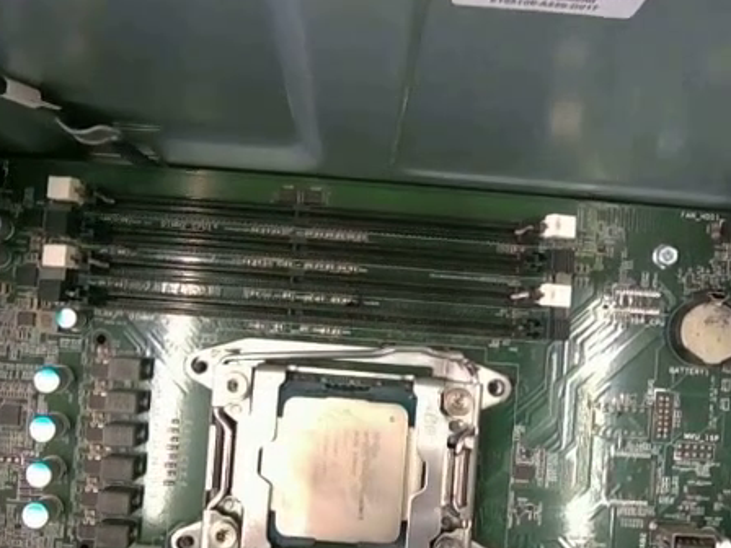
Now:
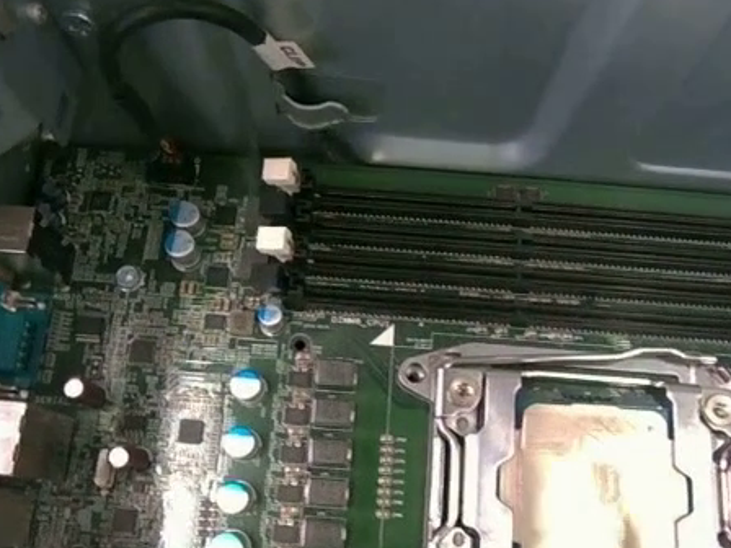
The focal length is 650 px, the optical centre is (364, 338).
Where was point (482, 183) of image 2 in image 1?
[268, 185]
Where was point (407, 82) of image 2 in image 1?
[162, 112]
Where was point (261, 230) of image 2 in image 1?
[45, 248]
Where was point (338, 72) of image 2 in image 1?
[98, 103]
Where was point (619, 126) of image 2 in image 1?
[371, 147]
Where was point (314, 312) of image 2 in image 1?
[112, 310]
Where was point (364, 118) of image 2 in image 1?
[150, 127]
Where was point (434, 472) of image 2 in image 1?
[211, 450]
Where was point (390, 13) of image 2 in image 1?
[109, 73]
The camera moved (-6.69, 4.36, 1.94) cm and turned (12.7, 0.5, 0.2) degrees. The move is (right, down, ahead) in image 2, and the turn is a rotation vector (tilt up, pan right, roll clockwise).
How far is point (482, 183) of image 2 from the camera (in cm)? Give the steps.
Match in image 1: (268, 185)
Lens distortion: small
Corrected for the turn = (268, 185) rotated by (-12.7, -0.5, -0.2) degrees = (265, 332)
Parallax in x = 265 − 482 = -217 px
Pixels from centre = 265 − 364 = -99 px
Depth = (focal length × move right − pixels from centre × move ahead) / parallax = (650 × (-6.69) − (-99) × 1.94) / (-217) = (-4348.5 − (-192.06)) / (-217) = -4156.44 / (-217) = 19.2 cm
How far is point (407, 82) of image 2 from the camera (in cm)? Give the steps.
Match in image 1: (162, 112)
Lens distortion: small
Corrected for the turn = (162, 112) rotated by (-12.7, -0.5, -0.2) degrees = (165, 265)
Parallax in x = 165 − 407 = -242 px
Pixels from centre = 165 − 364 = -199 px
Depth = (focal length × move right − pixels from centre × move ahead) / parallax = (650 × (-6.69) − (-199) × 1.94) / (-242) = (-4348.5 − (-386.06)) / (-242) = -3962.44 / (-242) = 16.4 cm
